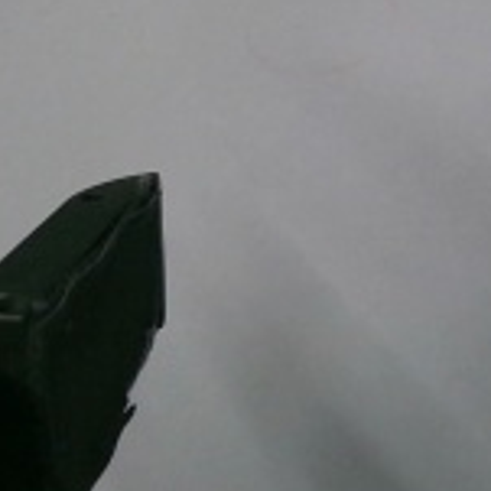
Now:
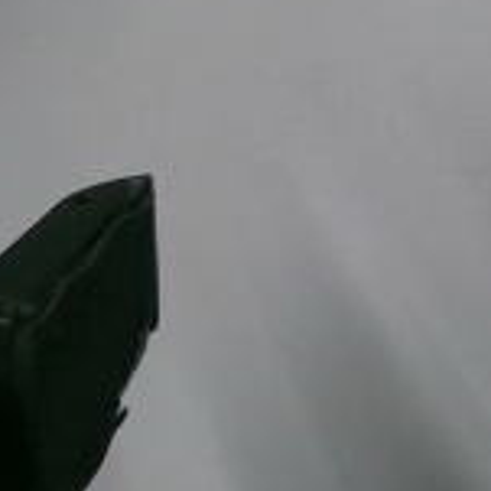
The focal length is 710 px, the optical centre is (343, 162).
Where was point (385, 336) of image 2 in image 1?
[272, 238]
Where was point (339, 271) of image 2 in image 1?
[217, 186]
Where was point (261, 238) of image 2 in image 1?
[130, 171]
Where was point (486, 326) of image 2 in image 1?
[376, 209]
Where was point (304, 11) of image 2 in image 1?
out of view
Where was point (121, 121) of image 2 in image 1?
out of view
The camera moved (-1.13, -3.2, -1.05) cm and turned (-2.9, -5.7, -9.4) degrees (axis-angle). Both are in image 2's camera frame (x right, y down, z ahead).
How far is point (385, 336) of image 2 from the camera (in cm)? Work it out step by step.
Same point in image 1: (272, 238)
Lens distortion: small
Without the rotation = (272, 238) rotated by (2.9, 5.7, 9.4) degrees = (334, 195)
Parallax in y = 195 − 336 = -141 px
Pixels from centre = 195 − 162 = 33 px
Depth = (focal length × move down − pixels from centre × move ahead) ÷ parallax = (710 × (-3.2) − 33 × (-1.05)) ÷ (-141) = (-2272 − (-34.65)) ÷ (-141) = -2237.35 ÷ (-141) = 15.9 cm
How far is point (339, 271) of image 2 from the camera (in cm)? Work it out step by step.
Same point in image 1: (217, 186)
Lens distortion: small
Without the rotation = (217, 186) rotated by (2.9, 5.7, 9.4) degrees = (289, 135)
Parallax in y = 135 − 271 = -136 px
Pixels from centre = 135 − 162 = -27 px
Depth = (focal length × move down − pixels from centre × move ahead) ÷ parallax = (710 × (-3.2) − (-27) × (-1.05)) ÷ (-136) = (-2272 − 28.35) ÷ (-136) = -2300.35 ÷ (-136) = 16.9 cm
